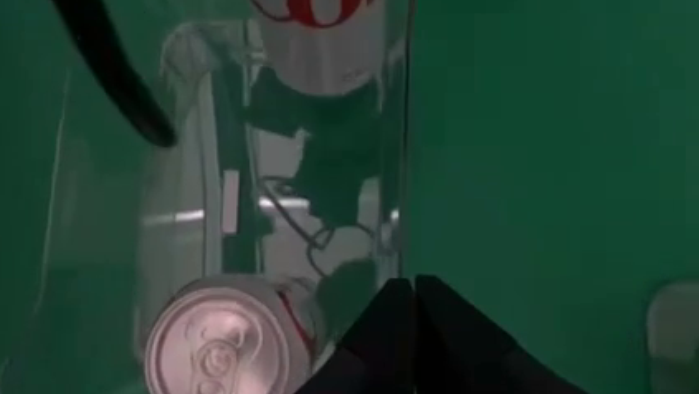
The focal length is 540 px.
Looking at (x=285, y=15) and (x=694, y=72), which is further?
(x=694, y=72)

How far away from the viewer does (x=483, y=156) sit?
0.333 meters

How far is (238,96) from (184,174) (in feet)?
0.198

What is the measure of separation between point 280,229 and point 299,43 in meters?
0.137

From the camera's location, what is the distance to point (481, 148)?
33.4 centimetres

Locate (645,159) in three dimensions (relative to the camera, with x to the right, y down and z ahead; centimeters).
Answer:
(18.2, -2.3, 33.0)

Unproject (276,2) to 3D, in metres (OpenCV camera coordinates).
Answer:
(-0.028, -0.074, 0.206)

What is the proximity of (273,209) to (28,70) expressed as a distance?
189 millimetres

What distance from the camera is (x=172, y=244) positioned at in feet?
1.082

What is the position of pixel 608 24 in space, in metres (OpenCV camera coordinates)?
(0.166, -0.110, 0.344)

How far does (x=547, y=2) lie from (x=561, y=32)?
0.022m

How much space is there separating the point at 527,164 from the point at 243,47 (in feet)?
0.640

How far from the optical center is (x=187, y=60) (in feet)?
1.143

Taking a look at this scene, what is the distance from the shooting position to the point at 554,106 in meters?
0.337

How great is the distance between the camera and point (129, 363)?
1.048 feet

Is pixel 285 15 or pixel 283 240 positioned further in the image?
pixel 283 240

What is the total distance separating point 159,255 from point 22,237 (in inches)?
3.52

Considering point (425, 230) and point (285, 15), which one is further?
point (425, 230)

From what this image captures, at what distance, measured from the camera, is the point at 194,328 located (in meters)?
0.211

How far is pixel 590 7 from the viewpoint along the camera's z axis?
346 millimetres

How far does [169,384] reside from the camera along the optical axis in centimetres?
20.3
